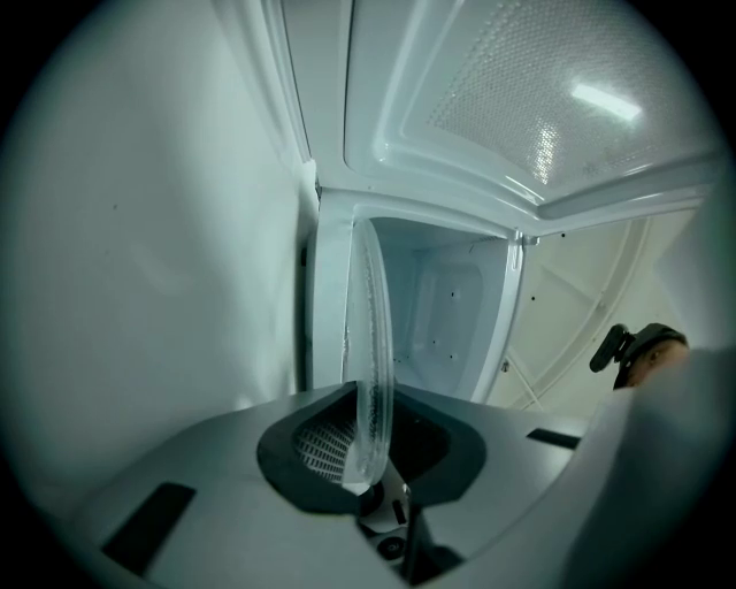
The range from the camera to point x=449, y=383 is 259 millimetres.
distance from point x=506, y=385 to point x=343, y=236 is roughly 3264 millimetres
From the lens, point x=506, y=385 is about 2097 millimetres away.
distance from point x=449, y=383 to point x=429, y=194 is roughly 281 millimetres
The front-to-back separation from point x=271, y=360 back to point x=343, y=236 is 28 millimetres.
